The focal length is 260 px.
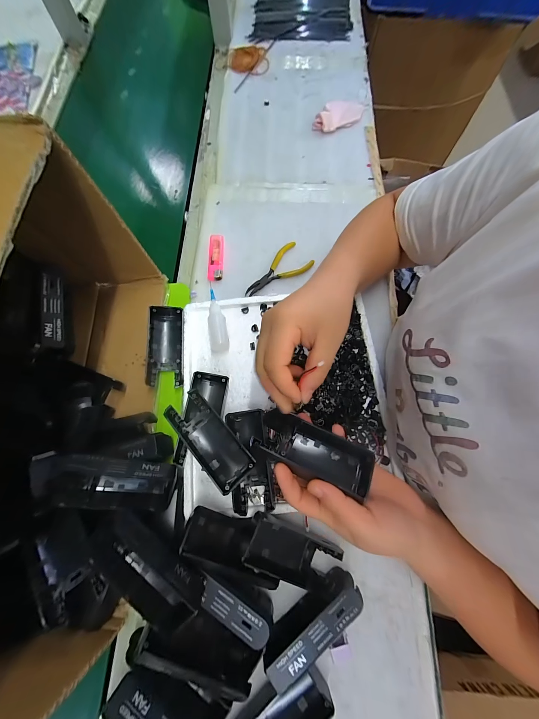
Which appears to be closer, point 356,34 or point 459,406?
point 459,406

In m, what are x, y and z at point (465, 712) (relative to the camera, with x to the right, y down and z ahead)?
(0.250, 0.450, 0.326)

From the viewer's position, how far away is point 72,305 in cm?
37.7

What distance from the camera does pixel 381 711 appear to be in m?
0.252

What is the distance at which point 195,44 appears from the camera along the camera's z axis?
2.547 ft

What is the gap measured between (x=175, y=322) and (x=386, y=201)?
32.0 centimetres

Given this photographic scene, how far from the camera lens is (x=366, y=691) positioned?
256mm

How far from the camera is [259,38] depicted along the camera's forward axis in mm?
561

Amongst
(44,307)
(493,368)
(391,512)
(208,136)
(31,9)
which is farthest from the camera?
(31,9)

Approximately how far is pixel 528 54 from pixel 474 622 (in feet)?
9.048

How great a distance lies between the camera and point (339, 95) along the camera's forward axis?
53.0 cm

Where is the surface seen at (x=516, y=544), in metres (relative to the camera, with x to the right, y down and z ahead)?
(0.164, 0.123, 0.170)

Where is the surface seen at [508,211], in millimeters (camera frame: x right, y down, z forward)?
(184, -113, 196)

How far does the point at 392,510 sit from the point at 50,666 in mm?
303

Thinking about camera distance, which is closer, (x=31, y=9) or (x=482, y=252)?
(x=482, y=252)

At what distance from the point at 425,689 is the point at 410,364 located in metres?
0.326

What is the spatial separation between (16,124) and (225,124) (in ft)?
1.369

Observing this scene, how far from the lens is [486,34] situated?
757mm

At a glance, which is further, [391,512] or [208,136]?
[208,136]

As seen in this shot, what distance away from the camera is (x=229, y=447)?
283 millimetres

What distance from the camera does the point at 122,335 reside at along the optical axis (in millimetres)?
371

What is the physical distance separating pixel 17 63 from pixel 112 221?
0.653m

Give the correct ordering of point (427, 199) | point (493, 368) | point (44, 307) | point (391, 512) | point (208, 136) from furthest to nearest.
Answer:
point (208, 136)
point (44, 307)
point (427, 199)
point (391, 512)
point (493, 368)
